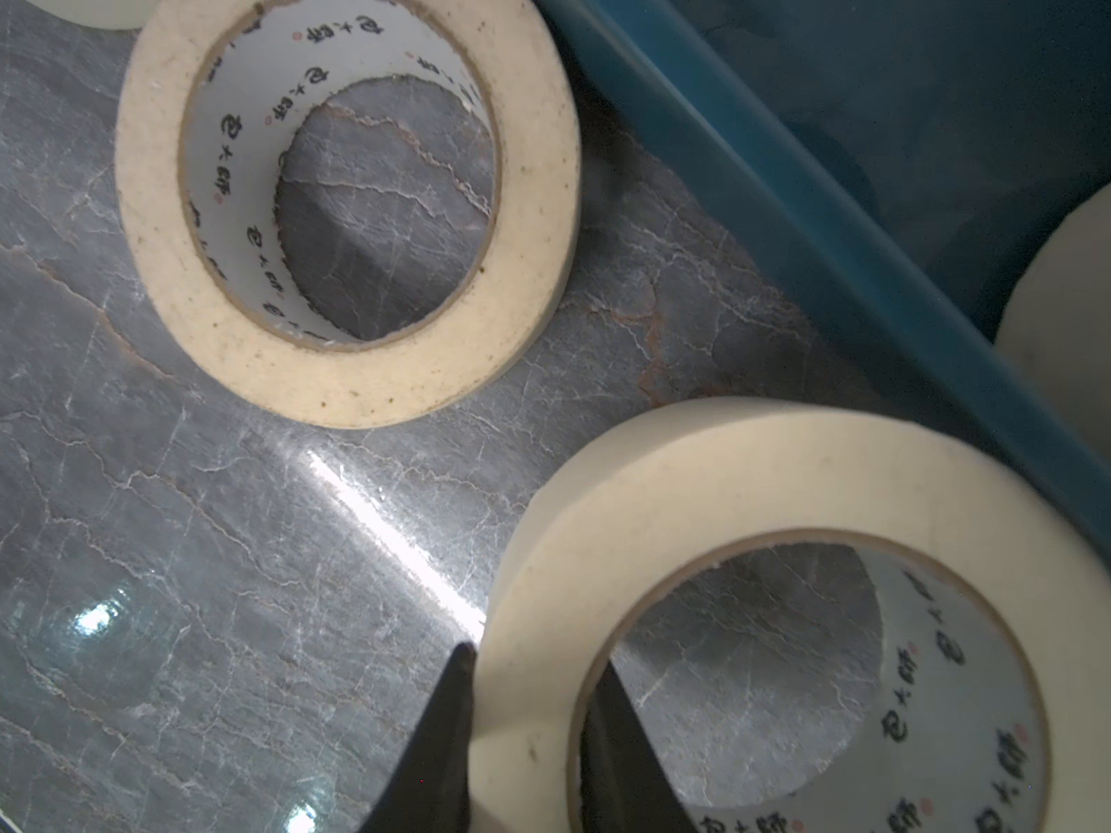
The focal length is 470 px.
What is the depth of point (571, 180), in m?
0.110
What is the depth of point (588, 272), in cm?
14.5
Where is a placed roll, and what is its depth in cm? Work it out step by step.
Pixel: (232, 67)
Edge pixels: (121, 213), (577, 213)
Span in the image = 577 - 121 = 456 px
Real span ~ 11.6 cm
Distance from the camera = focal length * real span / span in the image = 470 * 11.6 / 456 = 12.0 cm
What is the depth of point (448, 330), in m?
0.115
